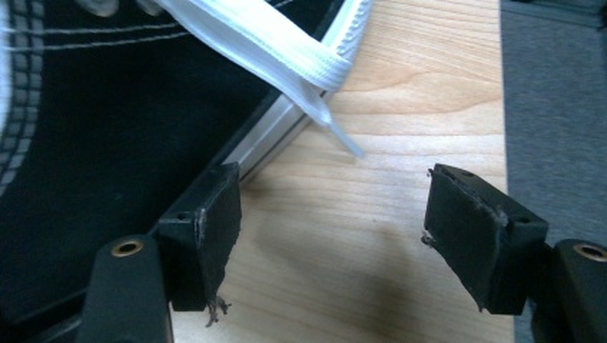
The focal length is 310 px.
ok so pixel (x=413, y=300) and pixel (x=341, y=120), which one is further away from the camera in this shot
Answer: pixel (x=341, y=120)
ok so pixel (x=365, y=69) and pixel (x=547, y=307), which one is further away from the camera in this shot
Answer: pixel (x=365, y=69)
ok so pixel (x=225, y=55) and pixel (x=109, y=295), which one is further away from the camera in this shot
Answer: pixel (x=225, y=55)
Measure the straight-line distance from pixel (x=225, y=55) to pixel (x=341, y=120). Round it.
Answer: 0.06 metres
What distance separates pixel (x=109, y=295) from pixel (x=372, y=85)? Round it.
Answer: 0.13 metres
